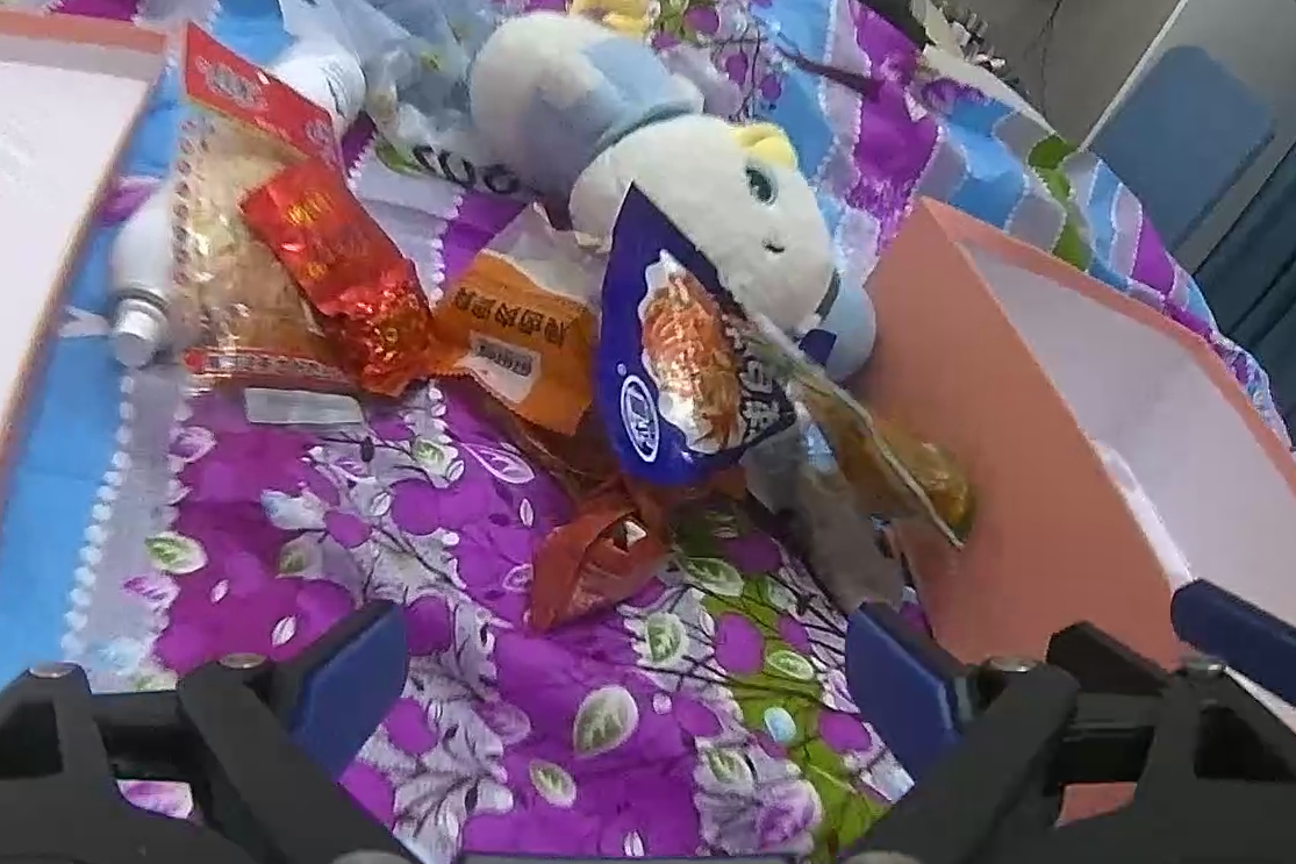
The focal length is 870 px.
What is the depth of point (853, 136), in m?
0.70
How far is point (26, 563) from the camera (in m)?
0.22
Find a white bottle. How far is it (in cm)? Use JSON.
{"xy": [143, 242], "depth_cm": 27.8}
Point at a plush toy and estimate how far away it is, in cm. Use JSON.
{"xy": [575, 100], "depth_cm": 40.9}
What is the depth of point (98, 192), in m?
0.30
